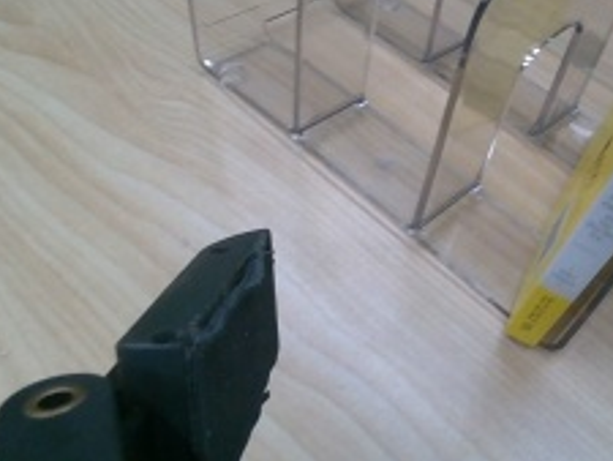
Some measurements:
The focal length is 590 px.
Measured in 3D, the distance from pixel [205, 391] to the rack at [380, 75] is eleven inches.
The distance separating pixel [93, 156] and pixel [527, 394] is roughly nine inches.
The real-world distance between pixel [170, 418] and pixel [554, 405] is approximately seven inches.
